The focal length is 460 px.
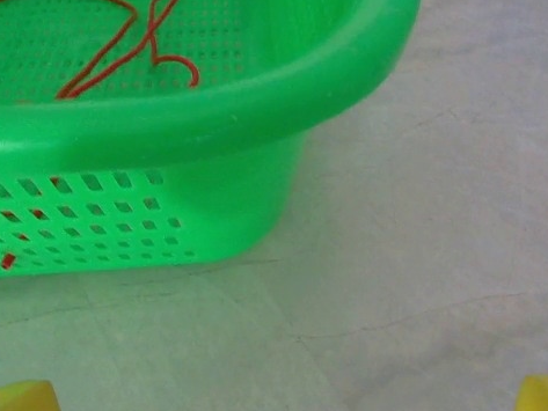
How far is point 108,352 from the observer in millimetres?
151

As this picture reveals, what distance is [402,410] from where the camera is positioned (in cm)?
13.6

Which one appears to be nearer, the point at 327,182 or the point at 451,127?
the point at 327,182

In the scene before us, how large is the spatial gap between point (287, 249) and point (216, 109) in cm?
10.1

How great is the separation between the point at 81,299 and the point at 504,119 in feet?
0.677

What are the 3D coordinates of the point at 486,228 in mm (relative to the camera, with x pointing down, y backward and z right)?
(9, -180, 85)

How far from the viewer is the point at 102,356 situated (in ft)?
0.494

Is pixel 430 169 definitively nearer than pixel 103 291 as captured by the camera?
No

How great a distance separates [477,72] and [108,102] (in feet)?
0.732

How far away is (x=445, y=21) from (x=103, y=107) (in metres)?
0.260

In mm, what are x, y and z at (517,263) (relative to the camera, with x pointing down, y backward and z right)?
(22, -169, 92)

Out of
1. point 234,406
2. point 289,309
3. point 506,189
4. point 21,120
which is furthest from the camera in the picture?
point 506,189

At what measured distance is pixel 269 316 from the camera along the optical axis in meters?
0.158

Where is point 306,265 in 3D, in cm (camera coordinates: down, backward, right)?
(2.3, -17.1, 1.2)

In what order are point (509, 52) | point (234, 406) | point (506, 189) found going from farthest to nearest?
point (509, 52), point (506, 189), point (234, 406)

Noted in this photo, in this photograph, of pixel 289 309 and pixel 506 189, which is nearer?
pixel 289 309

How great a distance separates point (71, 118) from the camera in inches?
3.16

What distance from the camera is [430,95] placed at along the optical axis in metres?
0.236

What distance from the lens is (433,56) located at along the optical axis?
0.259m

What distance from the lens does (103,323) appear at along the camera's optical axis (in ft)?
0.519

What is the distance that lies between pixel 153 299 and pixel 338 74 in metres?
0.111

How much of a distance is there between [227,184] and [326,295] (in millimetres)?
68

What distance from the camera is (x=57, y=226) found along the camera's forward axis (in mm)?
125
